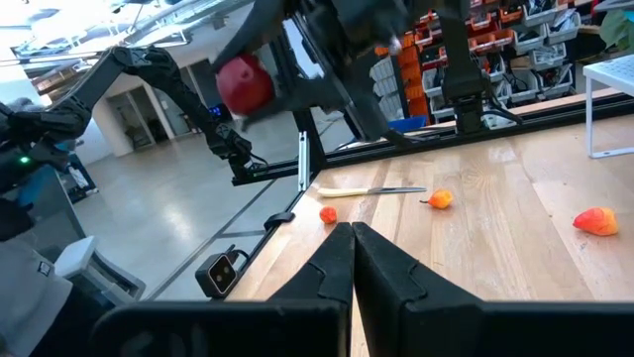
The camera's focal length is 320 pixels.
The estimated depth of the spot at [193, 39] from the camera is 484 cm.
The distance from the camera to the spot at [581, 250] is 33 cm.
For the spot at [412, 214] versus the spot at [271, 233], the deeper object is the spot at [271, 233].
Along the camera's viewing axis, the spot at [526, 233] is 38 cm out.
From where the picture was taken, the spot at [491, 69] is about 203 cm away.
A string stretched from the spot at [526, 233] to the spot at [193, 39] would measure 544 cm.
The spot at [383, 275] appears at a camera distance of 7 cm.
